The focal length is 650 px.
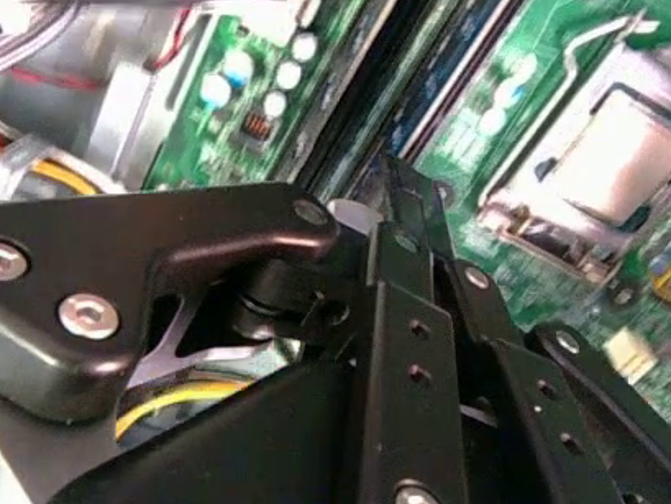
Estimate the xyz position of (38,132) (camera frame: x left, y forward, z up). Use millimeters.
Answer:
(97, 212, 39)

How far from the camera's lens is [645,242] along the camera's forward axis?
200mm

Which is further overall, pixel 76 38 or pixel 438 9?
pixel 76 38

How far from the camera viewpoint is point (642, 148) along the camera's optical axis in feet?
0.597

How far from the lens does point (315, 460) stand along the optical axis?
0.075 meters

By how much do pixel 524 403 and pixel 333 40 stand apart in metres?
0.113

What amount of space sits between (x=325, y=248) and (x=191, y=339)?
1.10 inches

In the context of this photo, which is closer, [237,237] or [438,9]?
[237,237]

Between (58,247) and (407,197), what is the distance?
0.290 ft

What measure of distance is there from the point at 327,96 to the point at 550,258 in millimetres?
93

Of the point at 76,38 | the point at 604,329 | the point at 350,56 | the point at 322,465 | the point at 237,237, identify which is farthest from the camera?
the point at 604,329

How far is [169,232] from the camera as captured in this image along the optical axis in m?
0.096

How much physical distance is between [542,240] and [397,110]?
0.207 ft

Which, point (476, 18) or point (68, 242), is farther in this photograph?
point (476, 18)

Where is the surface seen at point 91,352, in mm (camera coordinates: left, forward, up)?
(27, 72, -11)

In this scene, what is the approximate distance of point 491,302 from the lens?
4.93 inches

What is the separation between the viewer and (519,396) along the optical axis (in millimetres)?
92

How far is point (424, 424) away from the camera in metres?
0.078

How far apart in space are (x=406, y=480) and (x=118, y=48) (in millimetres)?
170

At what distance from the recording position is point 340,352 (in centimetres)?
9.8

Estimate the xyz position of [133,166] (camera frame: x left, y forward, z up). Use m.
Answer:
(0.065, 0.209, 0.027)

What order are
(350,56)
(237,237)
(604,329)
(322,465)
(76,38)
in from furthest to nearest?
(604,329)
(76,38)
(350,56)
(237,237)
(322,465)

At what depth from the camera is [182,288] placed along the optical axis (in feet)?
0.321
